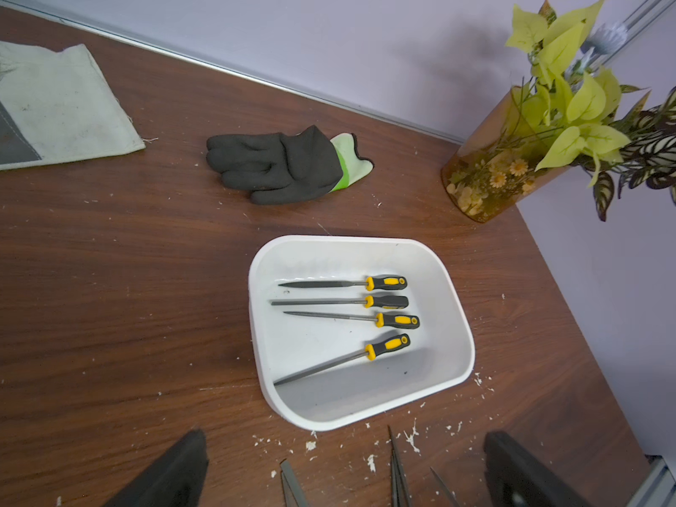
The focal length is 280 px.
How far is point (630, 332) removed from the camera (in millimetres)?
545

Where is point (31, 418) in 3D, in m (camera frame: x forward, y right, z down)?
(0.189, -0.210, 0.105)

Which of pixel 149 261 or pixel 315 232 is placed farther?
pixel 315 232

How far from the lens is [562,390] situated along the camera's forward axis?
1.549 ft

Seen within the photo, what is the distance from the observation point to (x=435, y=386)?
27.0 centimetres

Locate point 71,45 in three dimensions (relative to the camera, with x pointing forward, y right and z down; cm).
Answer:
(32.5, -28.4, -20.7)

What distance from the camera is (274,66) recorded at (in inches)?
18.76

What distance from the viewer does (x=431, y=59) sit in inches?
20.89

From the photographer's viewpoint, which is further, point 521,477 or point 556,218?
point 556,218

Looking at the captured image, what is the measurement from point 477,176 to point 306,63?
13.64 inches

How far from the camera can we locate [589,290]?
600 millimetres

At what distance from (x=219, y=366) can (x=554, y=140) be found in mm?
510

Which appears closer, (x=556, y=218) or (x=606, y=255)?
(x=606, y=255)

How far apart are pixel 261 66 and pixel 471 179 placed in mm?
402

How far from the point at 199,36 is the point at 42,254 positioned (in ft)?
1.115

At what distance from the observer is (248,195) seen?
0.352 meters

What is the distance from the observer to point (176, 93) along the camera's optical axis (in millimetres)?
375

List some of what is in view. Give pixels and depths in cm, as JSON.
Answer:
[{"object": "storage box", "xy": [374, 244], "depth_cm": 32.3}]
